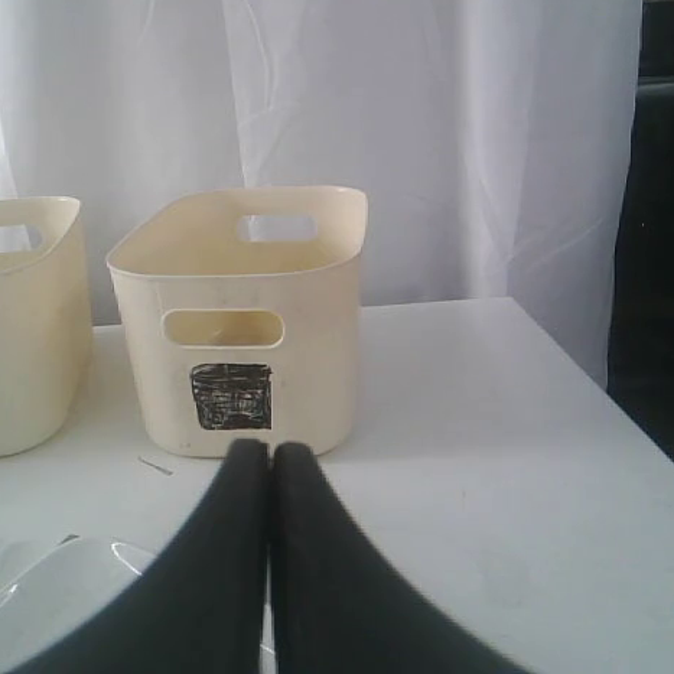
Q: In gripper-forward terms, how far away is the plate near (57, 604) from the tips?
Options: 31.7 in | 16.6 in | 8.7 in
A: 8.7 in
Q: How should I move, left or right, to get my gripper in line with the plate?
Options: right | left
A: left
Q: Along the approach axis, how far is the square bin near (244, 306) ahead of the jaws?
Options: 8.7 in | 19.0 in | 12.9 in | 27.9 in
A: 12.9 in
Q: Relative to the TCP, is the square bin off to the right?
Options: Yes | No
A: No
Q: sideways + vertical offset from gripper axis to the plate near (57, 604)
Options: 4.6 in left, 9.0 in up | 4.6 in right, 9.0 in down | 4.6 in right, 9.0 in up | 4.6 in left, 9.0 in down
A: 4.6 in left, 9.0 in down
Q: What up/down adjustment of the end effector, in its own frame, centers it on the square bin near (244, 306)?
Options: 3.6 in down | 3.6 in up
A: 3.6 in down
